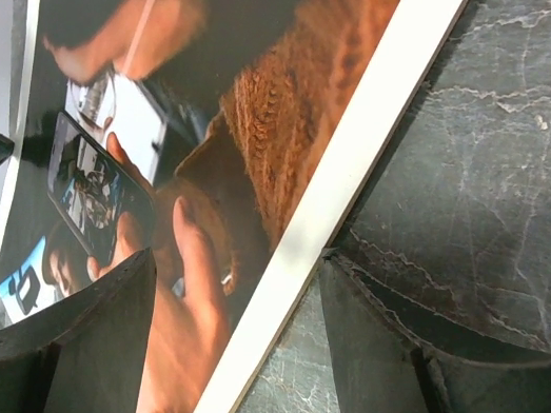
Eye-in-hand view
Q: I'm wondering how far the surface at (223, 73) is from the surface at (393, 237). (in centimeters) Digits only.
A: 9.6
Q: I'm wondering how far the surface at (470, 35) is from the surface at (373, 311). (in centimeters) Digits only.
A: 7.6
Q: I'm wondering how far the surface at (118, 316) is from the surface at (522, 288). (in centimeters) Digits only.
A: 9.7
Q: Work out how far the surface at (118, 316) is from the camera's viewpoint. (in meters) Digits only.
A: 0.100
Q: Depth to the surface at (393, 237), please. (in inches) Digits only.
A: 5.5
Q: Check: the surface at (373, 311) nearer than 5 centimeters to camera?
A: no
